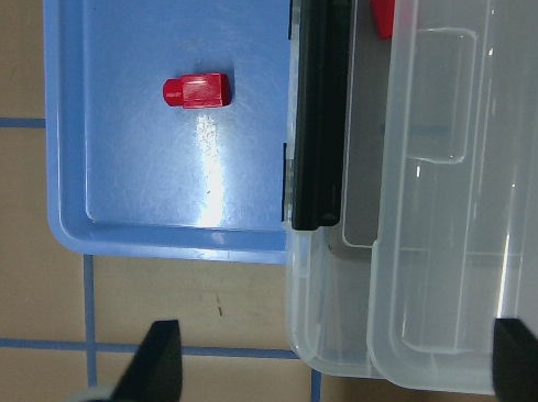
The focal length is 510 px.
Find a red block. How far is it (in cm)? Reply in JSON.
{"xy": [197, 90], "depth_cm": 47.0}
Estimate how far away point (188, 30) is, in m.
0.490
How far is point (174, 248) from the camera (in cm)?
49.1
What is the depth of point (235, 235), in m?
0.508
